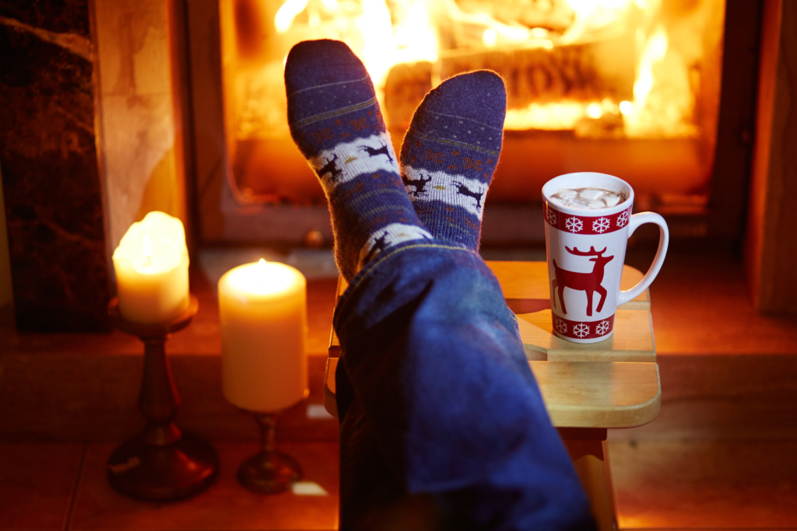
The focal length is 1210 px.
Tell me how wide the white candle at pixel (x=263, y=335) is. 0.09 meters
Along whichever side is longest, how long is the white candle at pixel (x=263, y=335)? 0.16 meters
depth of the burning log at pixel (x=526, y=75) 1.46 meters
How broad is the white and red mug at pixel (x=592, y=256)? 0.09 meters
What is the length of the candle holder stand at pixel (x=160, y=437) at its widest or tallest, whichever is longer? 0.19 meters
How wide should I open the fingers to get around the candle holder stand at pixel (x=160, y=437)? 0.10 meters
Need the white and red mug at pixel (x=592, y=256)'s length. 0.13 meters
